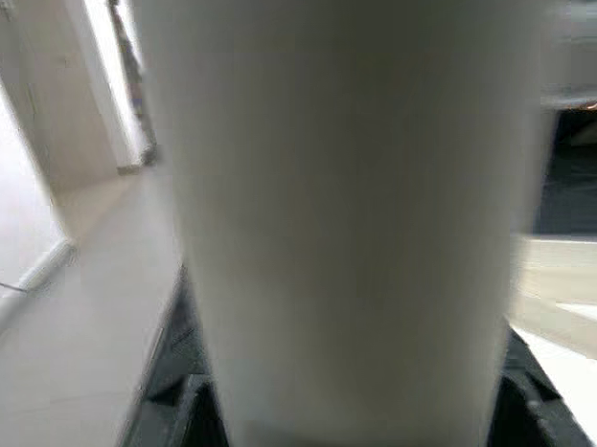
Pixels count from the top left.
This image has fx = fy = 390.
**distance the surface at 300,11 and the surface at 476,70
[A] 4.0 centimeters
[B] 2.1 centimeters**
[B]

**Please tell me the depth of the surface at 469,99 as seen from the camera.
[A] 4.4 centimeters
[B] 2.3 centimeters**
[A]

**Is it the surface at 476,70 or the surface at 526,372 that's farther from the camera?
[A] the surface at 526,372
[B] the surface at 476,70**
[A]

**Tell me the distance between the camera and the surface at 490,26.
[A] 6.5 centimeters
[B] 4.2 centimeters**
[B]

